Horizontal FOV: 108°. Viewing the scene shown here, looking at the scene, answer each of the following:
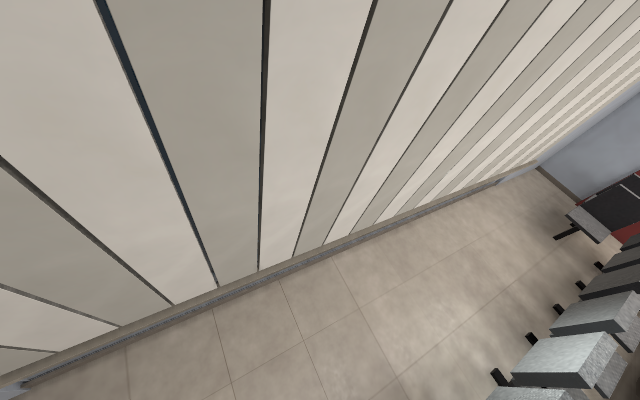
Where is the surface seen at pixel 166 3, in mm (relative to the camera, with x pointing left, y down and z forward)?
(247, -316, 380)

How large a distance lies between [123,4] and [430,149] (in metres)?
1.348

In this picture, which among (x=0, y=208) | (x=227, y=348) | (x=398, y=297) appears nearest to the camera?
(x=0, y=208)

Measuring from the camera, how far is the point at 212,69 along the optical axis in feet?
1.599

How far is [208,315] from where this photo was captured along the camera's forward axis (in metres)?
1.962

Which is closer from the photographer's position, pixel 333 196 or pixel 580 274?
pixel 333 196

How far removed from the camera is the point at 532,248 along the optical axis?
324.2 cm

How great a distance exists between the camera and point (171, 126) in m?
0.541

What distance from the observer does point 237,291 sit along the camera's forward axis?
2078mm

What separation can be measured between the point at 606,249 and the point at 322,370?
4.672 meters

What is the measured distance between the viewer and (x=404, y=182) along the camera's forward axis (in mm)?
1569

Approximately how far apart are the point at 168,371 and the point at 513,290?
354.0 centimetres

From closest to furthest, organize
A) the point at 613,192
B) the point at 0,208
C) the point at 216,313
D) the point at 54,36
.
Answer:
1. the point at 54,36
2. the point at 0,208
3. the point at 216,313
4. the point at 613,192

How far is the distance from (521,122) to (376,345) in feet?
7.015

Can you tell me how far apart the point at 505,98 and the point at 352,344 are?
2108 millimetres

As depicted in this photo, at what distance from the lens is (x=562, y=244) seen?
342.3 centimetres

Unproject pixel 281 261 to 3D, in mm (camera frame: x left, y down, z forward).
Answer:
(273, 436, 1672)

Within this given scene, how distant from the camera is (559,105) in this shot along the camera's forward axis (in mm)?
1832

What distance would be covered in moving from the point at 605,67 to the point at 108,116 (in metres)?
2.764

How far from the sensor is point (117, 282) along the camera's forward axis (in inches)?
36.72

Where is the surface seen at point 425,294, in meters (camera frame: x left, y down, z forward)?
(-1.117, 1.001, 2.498)

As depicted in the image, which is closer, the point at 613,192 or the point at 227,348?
the point at 227,348

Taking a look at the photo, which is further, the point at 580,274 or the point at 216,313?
the point at 580,274
